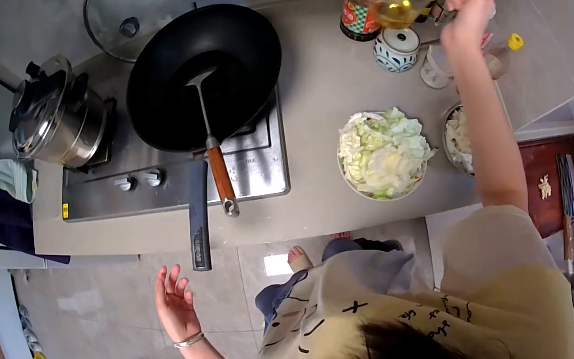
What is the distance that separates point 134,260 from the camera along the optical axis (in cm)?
149.7

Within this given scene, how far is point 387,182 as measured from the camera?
0.530 meters

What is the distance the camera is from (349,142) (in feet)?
1.702

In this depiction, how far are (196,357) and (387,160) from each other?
0.495 meters

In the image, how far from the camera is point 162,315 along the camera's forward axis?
1.235ft

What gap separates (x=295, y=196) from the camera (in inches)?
23.09

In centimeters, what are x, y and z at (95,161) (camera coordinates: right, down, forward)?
(-54.6, -4.6, 64.3)

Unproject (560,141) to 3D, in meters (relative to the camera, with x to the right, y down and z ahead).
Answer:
(0.818, -0.112, 0.524)

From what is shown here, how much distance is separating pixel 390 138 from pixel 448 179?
249 millimetres

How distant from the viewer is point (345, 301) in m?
0.267

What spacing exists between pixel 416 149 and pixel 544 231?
1.522 feet

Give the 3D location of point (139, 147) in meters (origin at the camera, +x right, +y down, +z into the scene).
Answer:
(-0.445, -0.091, 0.742)

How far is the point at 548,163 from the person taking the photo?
51.3cm

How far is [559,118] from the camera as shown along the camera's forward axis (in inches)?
20.46

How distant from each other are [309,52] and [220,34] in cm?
23.6

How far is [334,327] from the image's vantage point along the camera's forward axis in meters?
0.242
